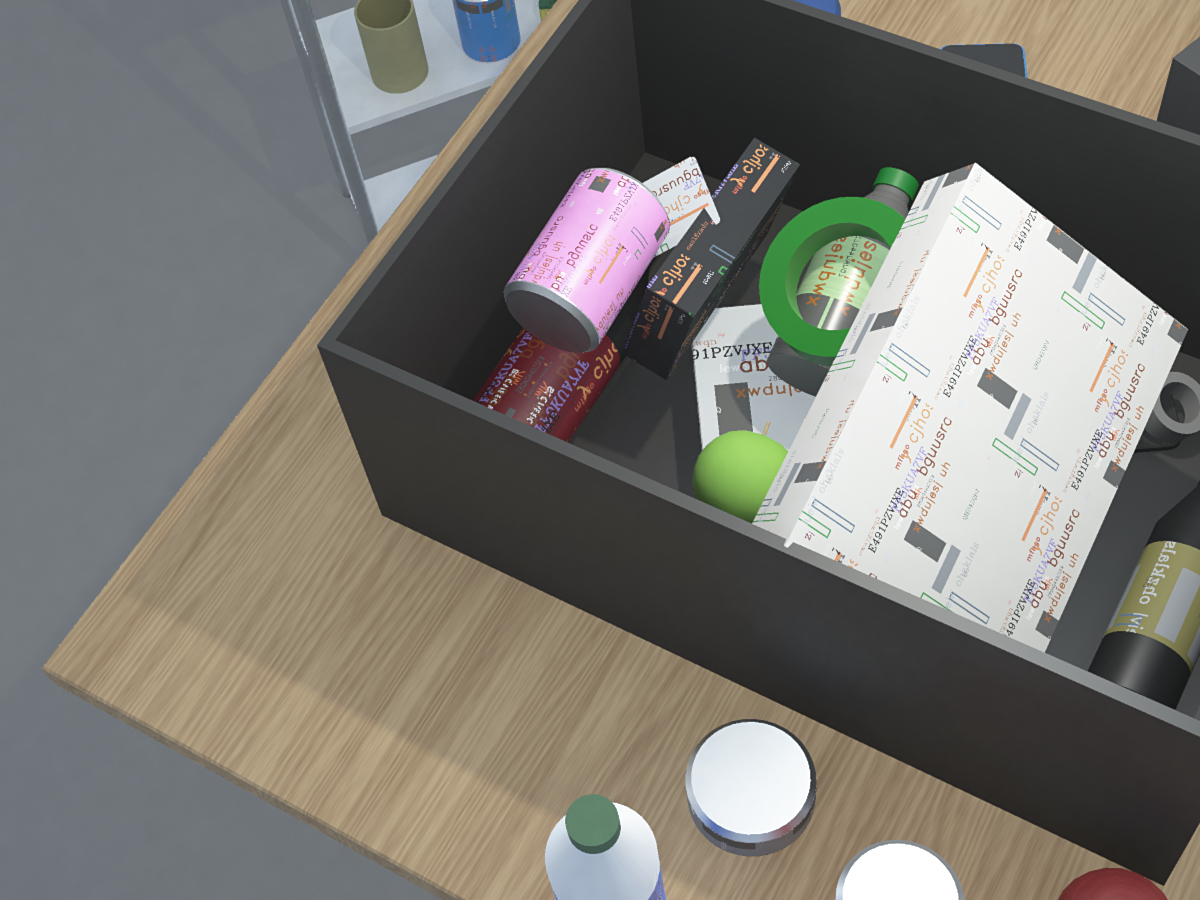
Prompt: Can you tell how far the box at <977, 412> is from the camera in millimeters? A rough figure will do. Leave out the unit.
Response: 1096

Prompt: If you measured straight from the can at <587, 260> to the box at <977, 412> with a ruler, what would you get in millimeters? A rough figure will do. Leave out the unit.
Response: 275

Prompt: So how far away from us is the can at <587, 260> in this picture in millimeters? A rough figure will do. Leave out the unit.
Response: 1184

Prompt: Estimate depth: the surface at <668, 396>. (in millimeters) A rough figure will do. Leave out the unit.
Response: 1358

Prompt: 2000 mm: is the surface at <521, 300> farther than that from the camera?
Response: Nope

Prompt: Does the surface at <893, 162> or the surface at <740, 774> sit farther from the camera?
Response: surface at <893, 162>

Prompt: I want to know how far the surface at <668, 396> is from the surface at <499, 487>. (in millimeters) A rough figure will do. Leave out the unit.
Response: 229

